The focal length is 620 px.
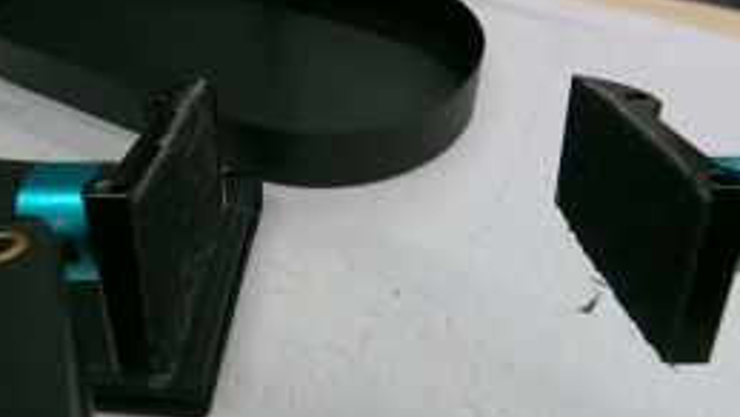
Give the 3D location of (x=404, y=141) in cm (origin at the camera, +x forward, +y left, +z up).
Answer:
(25.3, -1.4, 2.8)

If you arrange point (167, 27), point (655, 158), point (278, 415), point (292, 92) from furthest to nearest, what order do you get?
point (167, 27) > point (292, 92) > point (278, 415) > point (655, 158)

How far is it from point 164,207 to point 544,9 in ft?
1.128

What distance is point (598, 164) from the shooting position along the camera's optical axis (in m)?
0.103

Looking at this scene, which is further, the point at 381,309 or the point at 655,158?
the point at 381,309

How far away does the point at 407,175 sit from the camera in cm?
26.9

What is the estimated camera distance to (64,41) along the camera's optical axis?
33.5cm

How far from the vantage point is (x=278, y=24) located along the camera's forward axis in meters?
0.355

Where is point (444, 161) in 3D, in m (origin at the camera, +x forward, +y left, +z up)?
(0.276, -0.032, 0.021)

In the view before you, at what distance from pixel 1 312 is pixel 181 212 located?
0.114 feet

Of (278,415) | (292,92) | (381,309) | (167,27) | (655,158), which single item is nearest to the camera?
(655,158)

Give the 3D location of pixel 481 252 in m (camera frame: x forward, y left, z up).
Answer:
(0.240, -0.042, -0.016)

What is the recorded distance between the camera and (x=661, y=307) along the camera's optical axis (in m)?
0.088

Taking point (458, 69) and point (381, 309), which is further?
point (458, 69)

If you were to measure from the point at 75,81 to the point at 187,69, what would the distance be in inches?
2.36

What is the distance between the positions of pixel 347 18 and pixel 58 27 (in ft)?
0.554

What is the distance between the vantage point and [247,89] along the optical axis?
1.014ft

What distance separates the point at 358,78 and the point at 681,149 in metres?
0.247

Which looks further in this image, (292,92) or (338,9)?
(338,9)

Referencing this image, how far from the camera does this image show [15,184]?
0.266ft

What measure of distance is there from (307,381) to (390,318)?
0.036 meters

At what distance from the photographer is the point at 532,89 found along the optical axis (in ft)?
1.038

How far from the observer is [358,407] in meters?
0.196
